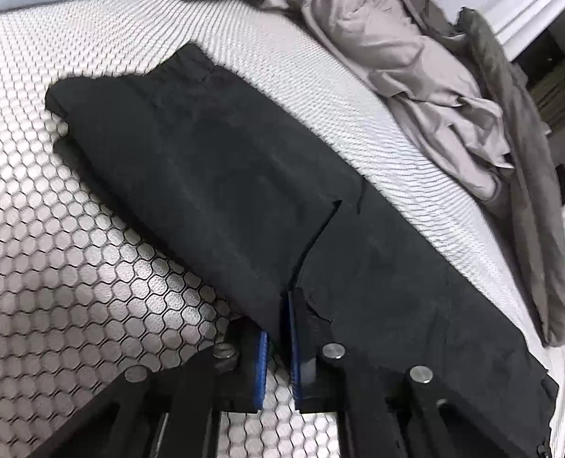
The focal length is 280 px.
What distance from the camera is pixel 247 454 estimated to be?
11.6 cm

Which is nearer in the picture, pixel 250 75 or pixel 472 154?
pixel 250 75

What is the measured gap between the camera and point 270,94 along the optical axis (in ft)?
0.976

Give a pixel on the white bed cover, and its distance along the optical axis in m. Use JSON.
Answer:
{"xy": [33, 255], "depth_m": 0.102}

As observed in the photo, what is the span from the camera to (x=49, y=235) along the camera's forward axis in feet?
0.367

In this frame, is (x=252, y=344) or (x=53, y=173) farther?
(x=53, y=173)

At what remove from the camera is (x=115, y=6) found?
0.757 feet

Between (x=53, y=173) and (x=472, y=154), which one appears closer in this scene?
(x=53, y=173)

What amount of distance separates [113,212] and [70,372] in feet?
0.293

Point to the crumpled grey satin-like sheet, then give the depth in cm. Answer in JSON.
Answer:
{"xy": [401, 53], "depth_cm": 43.8}

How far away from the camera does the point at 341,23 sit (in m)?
0.437

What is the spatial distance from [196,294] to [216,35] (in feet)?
1.106

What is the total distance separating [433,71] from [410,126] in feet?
0.410

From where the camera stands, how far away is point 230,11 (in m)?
0.378

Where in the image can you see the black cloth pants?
(240, 191)

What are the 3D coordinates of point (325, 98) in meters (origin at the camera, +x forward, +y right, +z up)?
(0.375, 0.062, 0.186)

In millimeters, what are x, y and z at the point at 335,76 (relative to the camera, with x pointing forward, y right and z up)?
(443, 92, 264)

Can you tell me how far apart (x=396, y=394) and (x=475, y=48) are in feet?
2.979

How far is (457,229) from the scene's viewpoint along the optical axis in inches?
17.06

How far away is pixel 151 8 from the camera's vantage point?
0.887 ft
